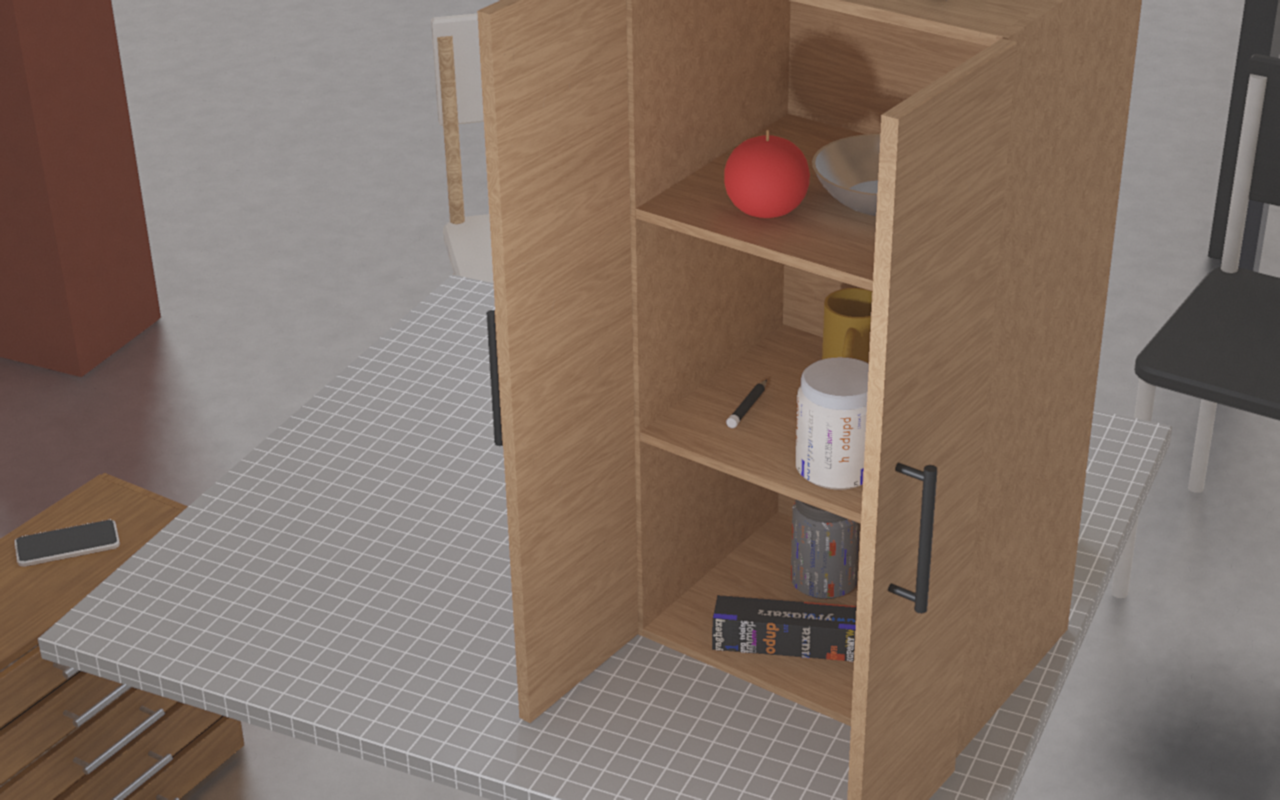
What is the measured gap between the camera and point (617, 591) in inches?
82.41

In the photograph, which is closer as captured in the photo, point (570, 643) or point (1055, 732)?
point (570, 643)

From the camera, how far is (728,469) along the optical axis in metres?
1.972

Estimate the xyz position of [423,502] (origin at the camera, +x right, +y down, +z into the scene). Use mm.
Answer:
(-252, 119, 2377)

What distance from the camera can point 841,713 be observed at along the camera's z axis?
2030 millimetres

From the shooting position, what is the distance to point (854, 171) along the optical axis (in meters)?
1.927

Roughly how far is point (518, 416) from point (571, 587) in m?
0.241

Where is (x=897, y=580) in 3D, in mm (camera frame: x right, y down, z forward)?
(216, 151, 1711)

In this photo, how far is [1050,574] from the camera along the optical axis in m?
2.055

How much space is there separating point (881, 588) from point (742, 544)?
596mm

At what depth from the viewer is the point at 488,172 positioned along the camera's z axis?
1729 millimetres

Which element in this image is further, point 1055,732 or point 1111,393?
point 1111,393

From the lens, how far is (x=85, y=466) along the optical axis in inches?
154.21

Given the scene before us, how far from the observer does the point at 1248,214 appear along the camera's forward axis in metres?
4.025

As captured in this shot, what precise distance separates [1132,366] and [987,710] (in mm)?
2289

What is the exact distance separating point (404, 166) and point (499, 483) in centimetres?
276.8

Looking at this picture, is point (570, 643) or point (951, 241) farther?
point (570, 643)
